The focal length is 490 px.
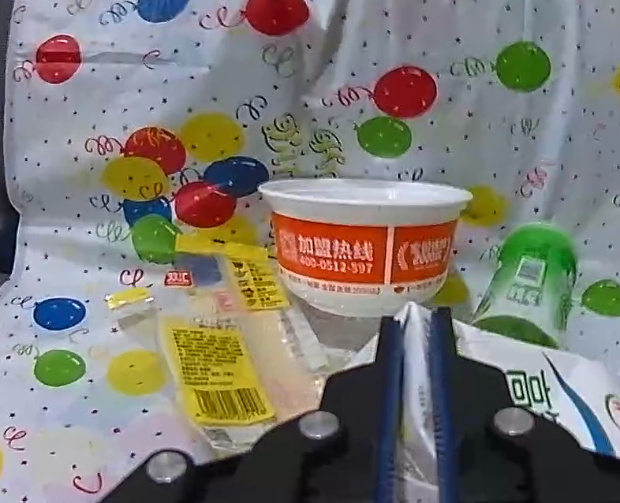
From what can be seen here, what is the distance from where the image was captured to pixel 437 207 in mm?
274

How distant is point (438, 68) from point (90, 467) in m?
0.365

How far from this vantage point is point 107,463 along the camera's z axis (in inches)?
9.66

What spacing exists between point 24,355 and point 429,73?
0.380 metres

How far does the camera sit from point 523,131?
367 mm

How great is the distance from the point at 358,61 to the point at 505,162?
0.150 m

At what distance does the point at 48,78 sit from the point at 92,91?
0.160ft

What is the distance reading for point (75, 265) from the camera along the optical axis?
40.8 cm

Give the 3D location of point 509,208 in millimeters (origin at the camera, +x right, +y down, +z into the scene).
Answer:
(171, -36, 390)

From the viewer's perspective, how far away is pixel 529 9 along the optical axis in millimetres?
334

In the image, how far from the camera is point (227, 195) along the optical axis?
37.7 cm

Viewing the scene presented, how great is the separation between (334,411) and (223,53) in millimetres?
294

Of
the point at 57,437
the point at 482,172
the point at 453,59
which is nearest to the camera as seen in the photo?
the point at 57,437

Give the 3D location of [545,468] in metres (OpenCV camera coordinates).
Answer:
(0.034, 0.034, 0.062)

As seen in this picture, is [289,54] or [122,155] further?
[122,155]

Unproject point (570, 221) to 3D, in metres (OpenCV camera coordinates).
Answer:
(0.231, -0.024, 0.388)

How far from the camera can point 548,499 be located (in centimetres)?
5.6

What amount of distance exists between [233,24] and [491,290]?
10.03 inches

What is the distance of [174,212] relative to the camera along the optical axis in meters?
0.384

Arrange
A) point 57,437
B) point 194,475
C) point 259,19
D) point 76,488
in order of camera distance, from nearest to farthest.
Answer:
point 194,475
point 76,488
point 57,437
point 259,19

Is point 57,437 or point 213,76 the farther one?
point 213,76

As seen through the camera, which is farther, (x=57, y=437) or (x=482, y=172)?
(x=482, y=172)

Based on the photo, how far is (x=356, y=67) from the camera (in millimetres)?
341
